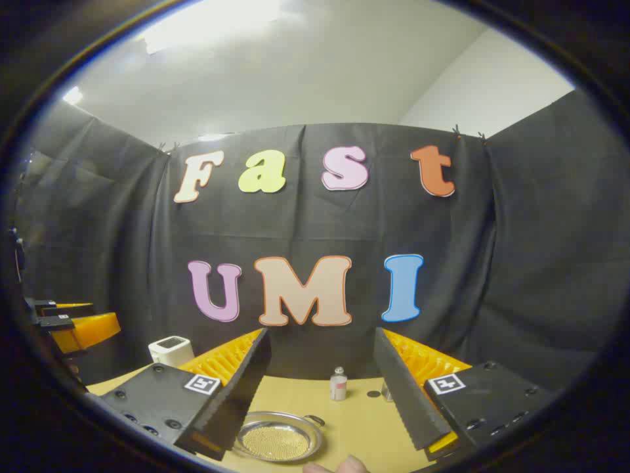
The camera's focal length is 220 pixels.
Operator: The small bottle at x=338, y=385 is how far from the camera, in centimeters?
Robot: Estimated at 55.8 cm.
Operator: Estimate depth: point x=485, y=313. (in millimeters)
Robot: The camera is 647 mm from point x=485, y=313.
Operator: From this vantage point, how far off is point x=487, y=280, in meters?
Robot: It's about 0.699 m away.
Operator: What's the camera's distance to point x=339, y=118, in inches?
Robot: Approximately 84.5 in.
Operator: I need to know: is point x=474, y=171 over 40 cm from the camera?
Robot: Yes
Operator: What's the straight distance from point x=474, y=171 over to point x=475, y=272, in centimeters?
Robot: 55.8 cm
